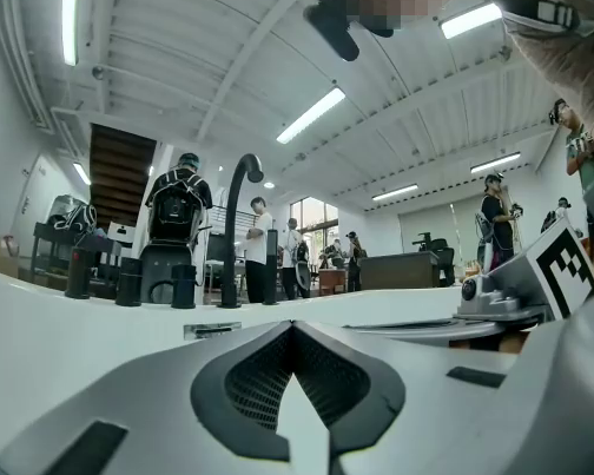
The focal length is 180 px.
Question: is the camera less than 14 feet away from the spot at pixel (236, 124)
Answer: yes

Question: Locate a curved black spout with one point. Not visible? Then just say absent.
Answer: (229, 225)

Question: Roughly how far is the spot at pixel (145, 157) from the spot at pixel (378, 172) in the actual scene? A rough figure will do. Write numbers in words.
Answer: sixteen feet

